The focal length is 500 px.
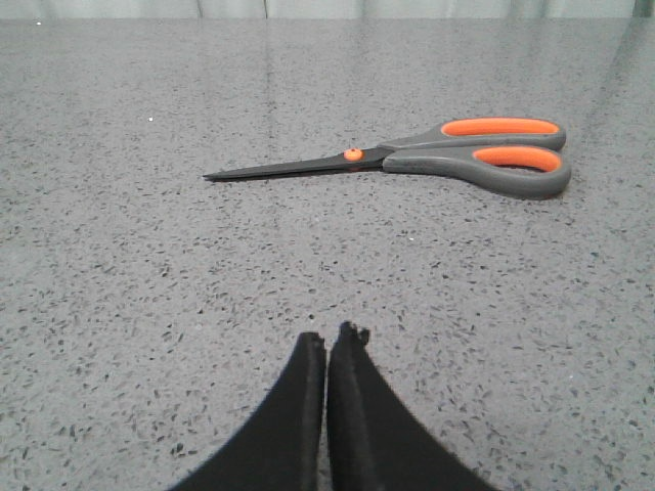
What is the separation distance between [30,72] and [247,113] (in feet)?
0.677

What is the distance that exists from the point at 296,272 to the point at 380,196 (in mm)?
71

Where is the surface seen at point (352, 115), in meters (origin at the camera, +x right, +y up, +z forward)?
(0.017, 0.075, 0.343)

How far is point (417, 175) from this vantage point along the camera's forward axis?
274 mm

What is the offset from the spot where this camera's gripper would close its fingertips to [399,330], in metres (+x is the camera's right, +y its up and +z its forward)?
(0.026, -0.005, 0.065)

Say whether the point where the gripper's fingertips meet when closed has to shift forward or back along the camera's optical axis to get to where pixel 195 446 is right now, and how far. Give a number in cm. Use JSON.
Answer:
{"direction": "forward", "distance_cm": 3.0}

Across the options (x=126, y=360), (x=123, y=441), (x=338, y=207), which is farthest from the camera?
(x=338, y=207)

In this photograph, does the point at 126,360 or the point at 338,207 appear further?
the point at 338,207

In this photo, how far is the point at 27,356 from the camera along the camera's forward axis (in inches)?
6.83

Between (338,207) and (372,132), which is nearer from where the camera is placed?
(338,207)

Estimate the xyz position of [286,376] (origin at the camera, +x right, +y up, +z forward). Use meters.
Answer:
(-0.008, -0.027, 0.091)

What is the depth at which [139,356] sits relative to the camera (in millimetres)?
173

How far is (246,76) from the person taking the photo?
40.7 cm

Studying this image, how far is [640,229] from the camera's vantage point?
232 mm

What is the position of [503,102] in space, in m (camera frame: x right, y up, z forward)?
(0.124, 0.087, 0.360)

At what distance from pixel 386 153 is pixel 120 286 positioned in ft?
0.505

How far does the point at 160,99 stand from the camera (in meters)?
0.365

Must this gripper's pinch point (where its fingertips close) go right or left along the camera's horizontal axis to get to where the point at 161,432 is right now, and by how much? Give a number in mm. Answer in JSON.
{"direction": "left", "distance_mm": 49}

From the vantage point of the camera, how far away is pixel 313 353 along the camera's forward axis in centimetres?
10.0

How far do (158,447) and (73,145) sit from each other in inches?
8.64

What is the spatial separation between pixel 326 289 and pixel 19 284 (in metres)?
0.123

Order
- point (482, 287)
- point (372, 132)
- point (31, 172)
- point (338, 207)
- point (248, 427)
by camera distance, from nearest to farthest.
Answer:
point (248, 427)
point (482, 287)
point (338, 207)
point (31, 172)
point (372, 132)

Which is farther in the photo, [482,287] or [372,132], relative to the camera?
[372,132]

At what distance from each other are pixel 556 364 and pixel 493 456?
4.3 cm

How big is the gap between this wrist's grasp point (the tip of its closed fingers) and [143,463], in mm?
66

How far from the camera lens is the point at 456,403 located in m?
0.157

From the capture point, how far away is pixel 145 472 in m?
0.140
